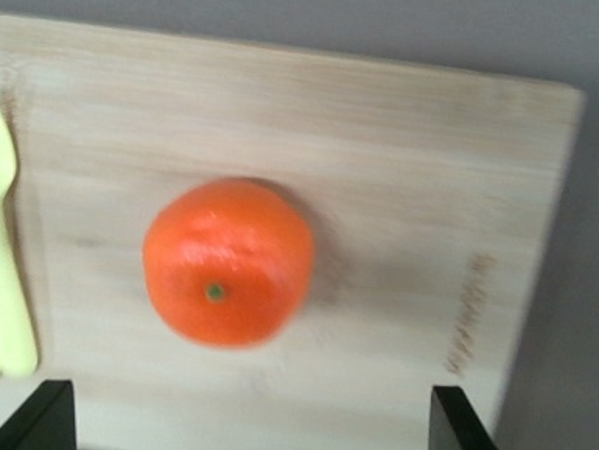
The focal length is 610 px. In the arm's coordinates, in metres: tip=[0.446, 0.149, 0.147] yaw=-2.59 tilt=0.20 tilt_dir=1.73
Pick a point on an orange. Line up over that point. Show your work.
Orange: at (229, 249)
Where the gripper would land: (283, 280)
Offset right in the picture ≈ -0.021 m
Offset up in the picture ≈ 0.015 m
Picture right, in the arm's axes = (cos(yaw), sin(yaw)) = (cos(-2.59), sin(-2.59)) = (-0.852, -0.524)
Picture up, in the arm's axes = (-sin(yaw), cos(yaw)) = (0.524, -0.852)
Move = offset right * picture right + offset up * picture up = -0.021 * (-0.852, -0.524) + 0.015 * (0.524, -0.852) = (0.026, -0.002) m
Goal = tip + move = (0.446, 0.149) + (0.026, -0.002) = (0.472, 0.147) m
Distance to move = sqrt(0.026^2 + (-0.002)^2) = 0.026 m
Lined up before moving (within 0.02 m)? 0.026 >= 0.02, so no
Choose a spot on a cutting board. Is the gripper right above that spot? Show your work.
Cutting board: at (422, 172)
Where the gripper would land: (283, 280)
Offset right in the picture ≈ 0.061 m
Offset up in the picture ≈ 0.035 m
Picture right, in the arm's axes = (cos(yaw), sin(yaw)) = (cos(-2.59), sin(-2.59)) = (-0.852, -0.524)
Picture up, in the arm's axes = (-sin(yaw), cos(yaw)) = (0.524, -0.852)
Move = offset right * picture right + offset up * picture up = 0.061 * (-0.852, -0.524) + 0.035 * (0.524, -0.852) = (-0.034, -0.062) m
Goal = tip + move = (0.446, 0.149) + (-0.034, -0.062) = (0.412, 0.087) m
Distance to move = sqrt((-0.034)^2 + (-0.062)^2) = 0.071 m
Lined up (within 0.02 m)? 0.071 >= 0.02, so no
